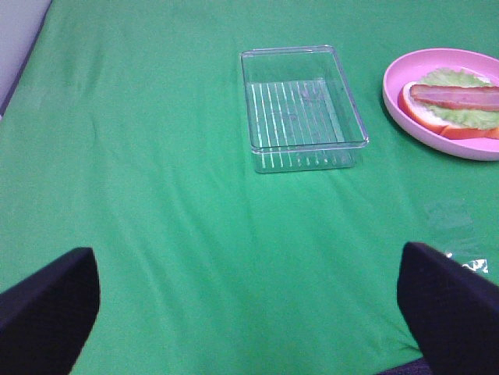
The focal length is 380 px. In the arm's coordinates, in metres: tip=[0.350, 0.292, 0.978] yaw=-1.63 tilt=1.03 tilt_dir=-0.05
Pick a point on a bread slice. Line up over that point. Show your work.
Bread slice: at (416, 111)
Going straight down, the gripper lands: below the image
Offset right in the image ≈ 0.219 m
Offset up in the image ≈ 0.314 m
Image right, in the arm's axes = (cos(yaw), sin(yaw)) = (cos(-1.63), sin(-1.63)) = (-0.059, -0.998)
Image up, in the arm's axes = (-sin(yaw), cos(yaw)) = (0.998, -0.059)
Move = offset right * image right + offset up * image up = 0.219 * (-0.059, -0.998) + 0.314 * (0.998, -0.059) = (0.300, -0.237) m
New position = tip + move = (0.350, 0.292) + (0.300, -0.237) = (0.650, 0.055) m
Length of the move = sqrt(0.300^2 + (-0.237)^2) = 0.382 m
Lined up before the move (within 0.02 m)? 0.382 >= 0.02, so no
